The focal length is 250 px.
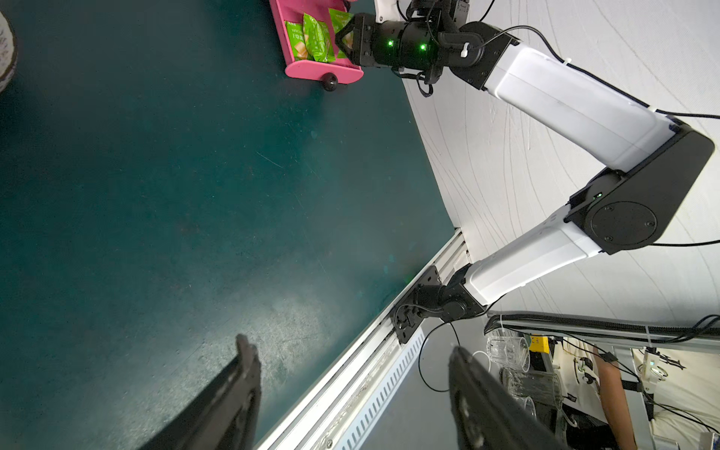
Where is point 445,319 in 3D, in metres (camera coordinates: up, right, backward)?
(-0.191, 0.178, -0.505)

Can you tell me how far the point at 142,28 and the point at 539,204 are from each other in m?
0.787

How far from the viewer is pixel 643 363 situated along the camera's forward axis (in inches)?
21.30

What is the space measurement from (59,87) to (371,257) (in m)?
0.447

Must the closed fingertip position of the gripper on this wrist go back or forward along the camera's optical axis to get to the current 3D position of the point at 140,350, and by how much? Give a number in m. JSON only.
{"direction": "forward", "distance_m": 0.156}

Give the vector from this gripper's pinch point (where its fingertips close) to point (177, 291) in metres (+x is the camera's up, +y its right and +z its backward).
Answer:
(-0.026, -0.198, -0.183)

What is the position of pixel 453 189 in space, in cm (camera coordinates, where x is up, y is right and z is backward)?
(7.5, 28.1, -73.3)

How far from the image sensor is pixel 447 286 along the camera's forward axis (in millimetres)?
488

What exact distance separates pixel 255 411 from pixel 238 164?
31.7 cm

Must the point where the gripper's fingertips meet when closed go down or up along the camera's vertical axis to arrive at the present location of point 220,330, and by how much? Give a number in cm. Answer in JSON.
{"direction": "down", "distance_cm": 7.5}

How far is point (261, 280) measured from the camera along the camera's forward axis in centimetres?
34.1

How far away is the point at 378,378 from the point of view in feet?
1.457

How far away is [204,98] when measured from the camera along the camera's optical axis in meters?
0.333

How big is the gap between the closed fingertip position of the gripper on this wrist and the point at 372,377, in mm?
399

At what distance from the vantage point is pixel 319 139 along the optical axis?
17.89 inches

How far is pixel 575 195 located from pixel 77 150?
1.841ft

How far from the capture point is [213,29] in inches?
14.08

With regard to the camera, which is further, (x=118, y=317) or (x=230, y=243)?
(x=230, y=243)

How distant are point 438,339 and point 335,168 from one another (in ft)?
1.428

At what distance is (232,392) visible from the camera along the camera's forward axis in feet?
0.242

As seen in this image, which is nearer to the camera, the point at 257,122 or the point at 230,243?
the point at 230,243

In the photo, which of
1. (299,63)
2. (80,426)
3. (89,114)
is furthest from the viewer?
(299,63)

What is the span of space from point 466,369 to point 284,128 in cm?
40.4

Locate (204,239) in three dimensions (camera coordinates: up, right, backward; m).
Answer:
(-0.024, -0.183, -0.304)

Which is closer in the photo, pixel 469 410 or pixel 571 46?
pixel 469 410

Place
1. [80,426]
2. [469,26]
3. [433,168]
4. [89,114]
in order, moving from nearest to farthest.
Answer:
[80,426] → [89,114] → [469,26] → [433,168]

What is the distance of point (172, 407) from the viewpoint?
26.0 cm
